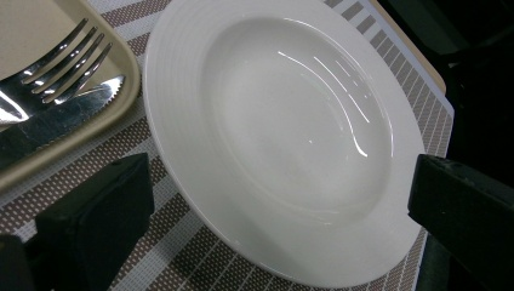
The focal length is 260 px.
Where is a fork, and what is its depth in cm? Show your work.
Location: (27, 97)
Edge pixels: (38, 60), (67, 99)
Span in pixels = sqrt((67 - 38)^2 + (99 - 60)^2) = 49 px
Actual span: about 2.5 cm
Depth = focal length * actual span / span in pixels = 260 * 2.5 / 49 = 13.3 cm
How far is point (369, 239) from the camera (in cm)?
15.3
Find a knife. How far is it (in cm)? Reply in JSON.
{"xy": [30, 135], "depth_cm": 11.6}
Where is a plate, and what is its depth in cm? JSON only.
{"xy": [286, 135], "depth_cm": 18.5}
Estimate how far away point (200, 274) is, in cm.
13.3
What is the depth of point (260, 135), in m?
0.174
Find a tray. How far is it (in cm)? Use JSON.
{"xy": [38, 21], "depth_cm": 13.9}
